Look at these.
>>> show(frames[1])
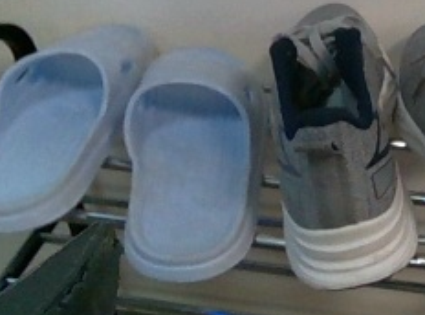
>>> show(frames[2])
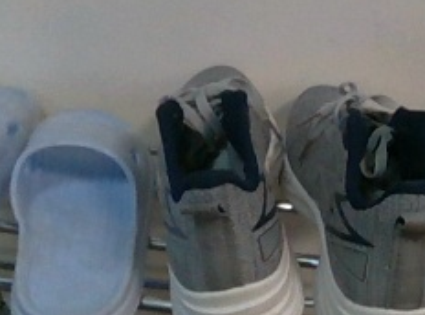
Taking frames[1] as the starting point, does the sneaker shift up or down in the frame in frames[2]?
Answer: Down.
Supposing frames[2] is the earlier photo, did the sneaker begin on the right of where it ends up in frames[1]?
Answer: No.
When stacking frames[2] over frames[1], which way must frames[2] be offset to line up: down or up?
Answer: Up.
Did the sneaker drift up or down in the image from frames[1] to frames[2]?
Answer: Down.
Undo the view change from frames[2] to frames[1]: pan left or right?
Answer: Right.
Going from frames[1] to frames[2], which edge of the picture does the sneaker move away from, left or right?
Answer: Right.
